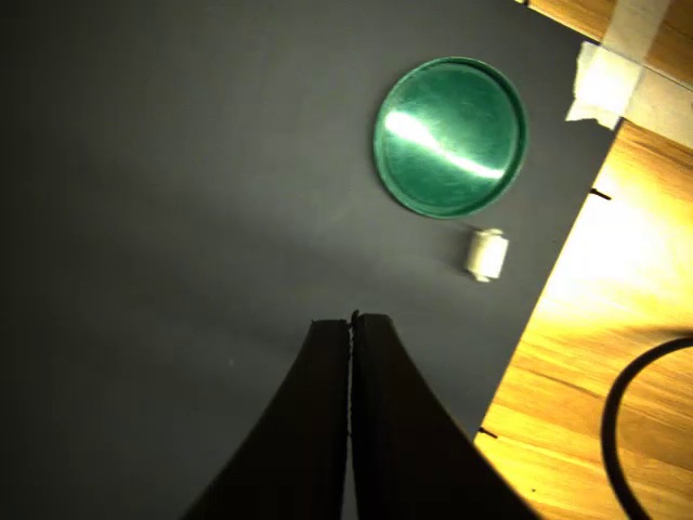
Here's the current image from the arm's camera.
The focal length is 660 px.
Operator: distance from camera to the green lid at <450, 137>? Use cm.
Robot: Depth: 32.4 cm.
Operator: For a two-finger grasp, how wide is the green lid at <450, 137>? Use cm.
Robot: I'd say 7.6 cm.
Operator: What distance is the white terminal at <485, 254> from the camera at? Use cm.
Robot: I'd say 32.6 cm.
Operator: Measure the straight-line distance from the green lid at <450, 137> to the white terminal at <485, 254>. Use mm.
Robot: About 60 mm apart.
